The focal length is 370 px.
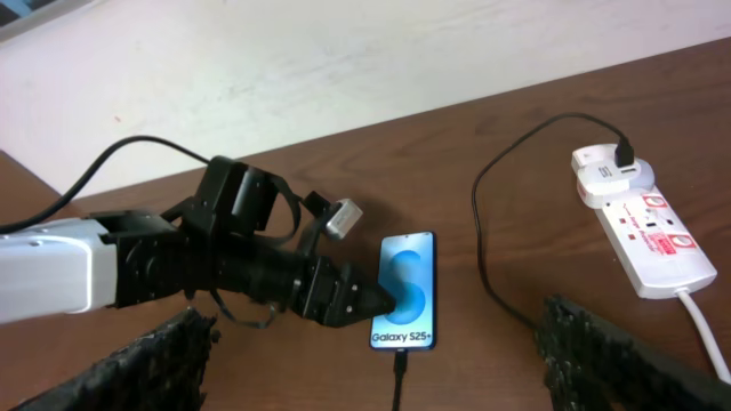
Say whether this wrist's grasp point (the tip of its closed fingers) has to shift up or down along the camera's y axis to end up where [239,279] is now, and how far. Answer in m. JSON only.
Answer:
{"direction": "down", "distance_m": 0.034}

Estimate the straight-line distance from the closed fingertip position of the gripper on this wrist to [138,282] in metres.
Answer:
0.24

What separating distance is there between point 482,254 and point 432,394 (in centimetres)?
17.3

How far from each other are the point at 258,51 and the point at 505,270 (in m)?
0.52

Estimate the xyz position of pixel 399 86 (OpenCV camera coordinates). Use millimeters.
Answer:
(65, -207, 651)

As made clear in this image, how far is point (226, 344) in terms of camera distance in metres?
0.49

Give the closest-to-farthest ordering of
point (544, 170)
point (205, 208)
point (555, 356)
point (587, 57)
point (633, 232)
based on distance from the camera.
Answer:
point (555, 356)
point (205, 208)
point (633, 232)
point (544, 170)
point (587, 57)

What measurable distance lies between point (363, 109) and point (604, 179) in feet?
1.37

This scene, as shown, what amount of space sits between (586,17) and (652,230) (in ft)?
1.14

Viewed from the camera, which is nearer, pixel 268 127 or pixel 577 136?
pixel 577 136

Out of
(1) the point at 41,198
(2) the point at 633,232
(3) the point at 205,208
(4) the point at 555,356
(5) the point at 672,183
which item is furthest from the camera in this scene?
(1) the point at 41,198

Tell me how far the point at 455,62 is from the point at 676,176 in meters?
0.35

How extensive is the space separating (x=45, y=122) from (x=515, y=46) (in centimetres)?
93.7

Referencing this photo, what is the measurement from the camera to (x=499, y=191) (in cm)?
50.9

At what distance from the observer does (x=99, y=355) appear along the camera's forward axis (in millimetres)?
559

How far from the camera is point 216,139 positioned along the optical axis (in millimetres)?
771

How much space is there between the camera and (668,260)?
1.156 ft

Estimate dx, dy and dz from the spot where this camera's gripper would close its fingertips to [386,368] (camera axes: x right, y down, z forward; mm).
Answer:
(27, 144, 307)

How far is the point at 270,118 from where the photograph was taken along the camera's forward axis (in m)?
0.72

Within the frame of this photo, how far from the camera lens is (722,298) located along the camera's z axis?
339 millimetres

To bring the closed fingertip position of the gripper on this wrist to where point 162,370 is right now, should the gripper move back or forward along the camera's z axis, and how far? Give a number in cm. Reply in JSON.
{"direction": "back", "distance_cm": 2.1}

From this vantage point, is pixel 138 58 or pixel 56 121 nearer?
pixel 138 58

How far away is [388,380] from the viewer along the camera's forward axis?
1.286 ft

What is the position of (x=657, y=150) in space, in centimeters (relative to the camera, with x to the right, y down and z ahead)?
(37.6, -6.8, 46.7)

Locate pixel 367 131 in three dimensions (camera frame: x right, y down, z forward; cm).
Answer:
(1.0, -13.8, 71.2)

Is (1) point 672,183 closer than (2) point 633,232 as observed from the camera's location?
No

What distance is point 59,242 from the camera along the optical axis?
235 mm
